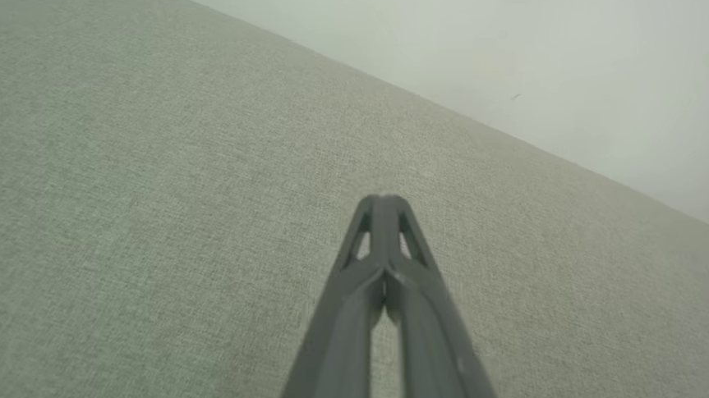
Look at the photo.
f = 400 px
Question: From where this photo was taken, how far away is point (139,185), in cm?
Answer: 21.8

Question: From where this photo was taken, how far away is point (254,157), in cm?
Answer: 26.0

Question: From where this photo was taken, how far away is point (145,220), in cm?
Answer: 20.4

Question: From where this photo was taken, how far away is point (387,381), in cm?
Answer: 19.1

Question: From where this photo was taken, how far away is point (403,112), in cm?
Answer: 39.3

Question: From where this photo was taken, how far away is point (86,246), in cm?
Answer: 18.5

